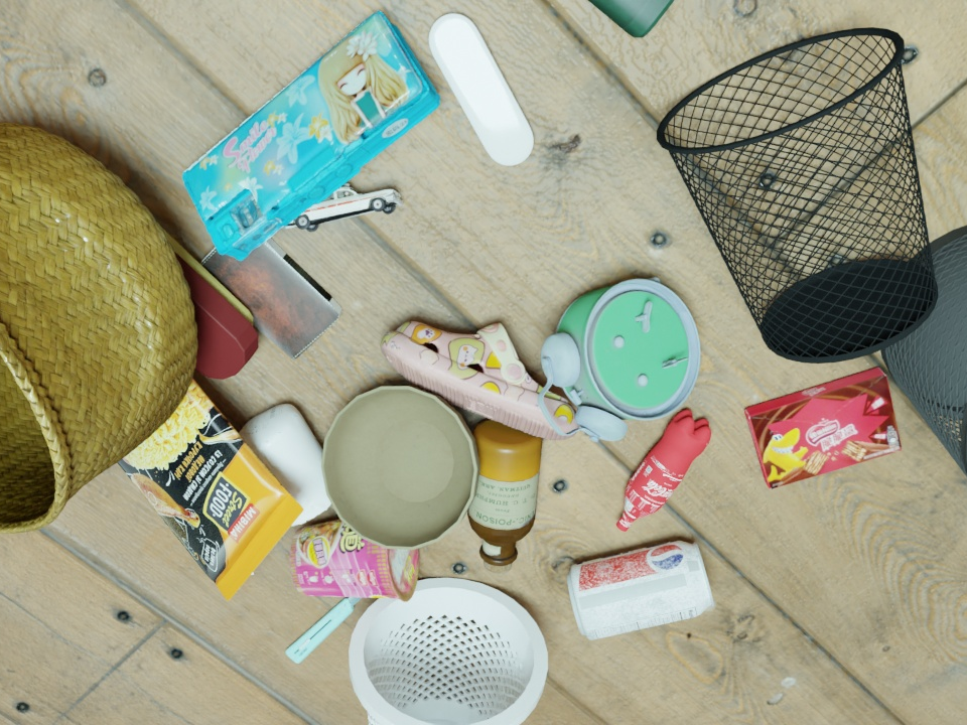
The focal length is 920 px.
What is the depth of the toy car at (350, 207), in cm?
81.2
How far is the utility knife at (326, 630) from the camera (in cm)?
101.1
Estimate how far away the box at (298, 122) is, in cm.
76.9
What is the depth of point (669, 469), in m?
0.891
